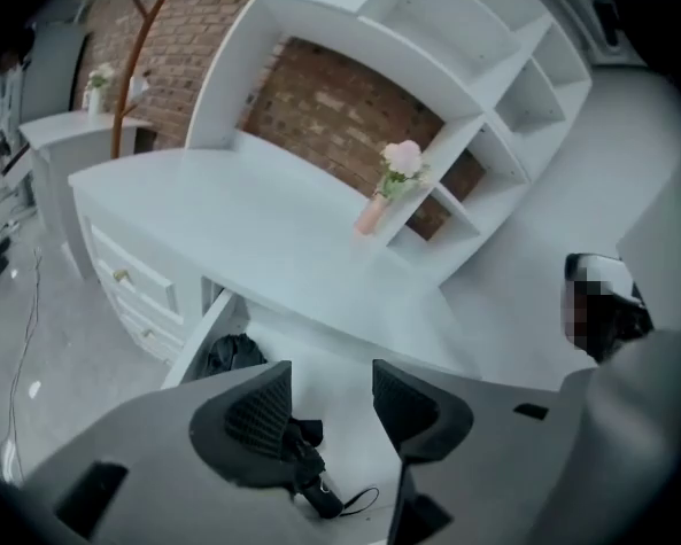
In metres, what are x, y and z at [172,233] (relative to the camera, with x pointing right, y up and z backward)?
(-0.224, 0.055, -0.174)

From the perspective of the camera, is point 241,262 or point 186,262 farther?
point 241,262

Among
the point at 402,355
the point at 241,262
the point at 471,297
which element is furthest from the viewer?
the point at 471,297

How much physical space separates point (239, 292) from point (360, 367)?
0.289 meters

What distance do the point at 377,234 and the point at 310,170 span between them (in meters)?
0.359

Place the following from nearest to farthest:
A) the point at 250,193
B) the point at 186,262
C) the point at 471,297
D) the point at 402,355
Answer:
the point at 186,262 < the point at 402,355 < the point at 250,193 < the point at 471,297

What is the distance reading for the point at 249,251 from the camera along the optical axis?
237 mm

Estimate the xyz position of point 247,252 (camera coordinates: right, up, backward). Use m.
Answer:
(-0.134, 0.029, -0.232)

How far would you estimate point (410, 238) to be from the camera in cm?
75.0

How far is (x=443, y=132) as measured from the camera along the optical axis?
46.5 centimetres

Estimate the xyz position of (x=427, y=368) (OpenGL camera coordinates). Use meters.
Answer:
(0.174, -0.188, -0.298)

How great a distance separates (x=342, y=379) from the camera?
0.306 m

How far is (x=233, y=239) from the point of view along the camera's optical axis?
23.4 cm

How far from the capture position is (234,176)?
1.263 ft

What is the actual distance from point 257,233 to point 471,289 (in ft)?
3.068

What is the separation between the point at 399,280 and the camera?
17.80 inches

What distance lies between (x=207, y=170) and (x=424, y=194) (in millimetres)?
573

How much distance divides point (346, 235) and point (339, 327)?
11.74 inches

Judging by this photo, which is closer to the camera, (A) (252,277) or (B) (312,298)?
(A) (252,277)

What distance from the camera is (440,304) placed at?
0.517 meters

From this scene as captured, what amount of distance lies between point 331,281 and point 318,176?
517 mm

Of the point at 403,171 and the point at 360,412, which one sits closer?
the point at 360,412

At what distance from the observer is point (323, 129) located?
1.913 feet
